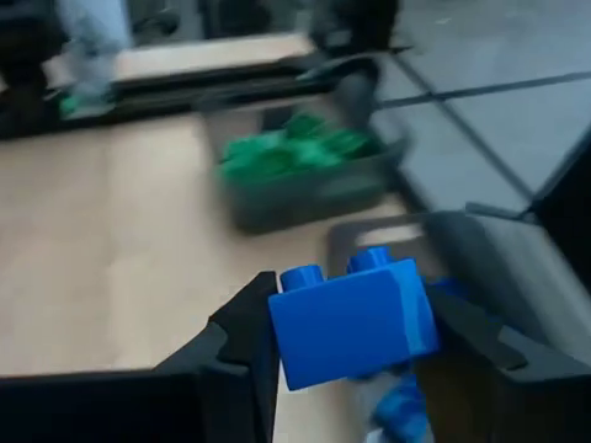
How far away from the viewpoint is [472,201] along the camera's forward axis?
5.375ft

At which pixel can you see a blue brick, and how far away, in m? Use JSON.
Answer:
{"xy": [347, 323], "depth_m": 0.078}

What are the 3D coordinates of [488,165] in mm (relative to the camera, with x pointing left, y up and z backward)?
(-890, 258, -1796)

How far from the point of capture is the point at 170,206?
1.376 feet

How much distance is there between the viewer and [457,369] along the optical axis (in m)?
0.071

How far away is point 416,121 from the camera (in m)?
1.990

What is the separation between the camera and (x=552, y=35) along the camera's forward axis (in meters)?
2.754

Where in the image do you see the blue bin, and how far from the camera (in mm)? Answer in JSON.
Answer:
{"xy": [403, 406], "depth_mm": 273}

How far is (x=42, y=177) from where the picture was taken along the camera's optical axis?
1.433 feet

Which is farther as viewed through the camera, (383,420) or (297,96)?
(297,96)

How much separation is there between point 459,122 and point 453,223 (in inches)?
74.50

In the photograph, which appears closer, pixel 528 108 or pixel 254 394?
pixel 254 394

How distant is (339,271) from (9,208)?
0.336 metres

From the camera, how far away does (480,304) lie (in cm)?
31.6

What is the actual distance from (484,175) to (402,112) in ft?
1.792

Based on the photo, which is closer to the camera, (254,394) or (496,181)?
(254,394)

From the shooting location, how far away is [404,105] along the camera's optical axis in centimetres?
208.3

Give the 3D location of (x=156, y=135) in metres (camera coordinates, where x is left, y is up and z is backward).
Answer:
(0.168, 0.104, -0.492)

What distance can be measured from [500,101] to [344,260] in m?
2.256
